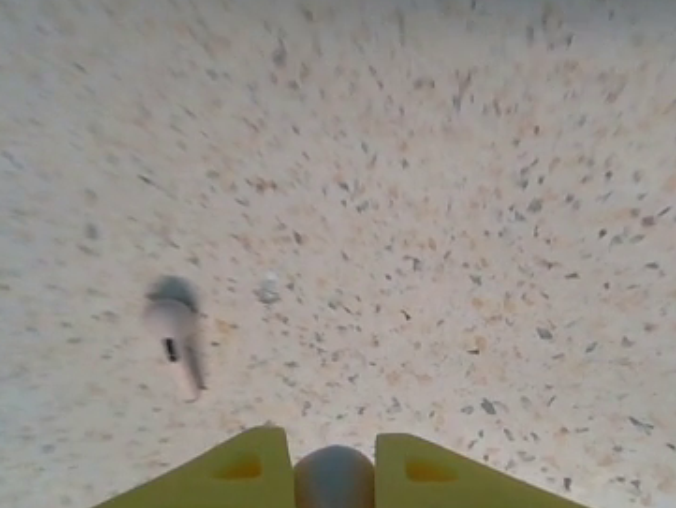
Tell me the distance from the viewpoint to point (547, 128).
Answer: Point (547, 128) has a depth from the camera of 198 mm.
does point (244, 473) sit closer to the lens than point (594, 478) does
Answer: yes
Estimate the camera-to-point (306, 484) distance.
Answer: The camera sees point (306, 484) at a depth of 92 mm.
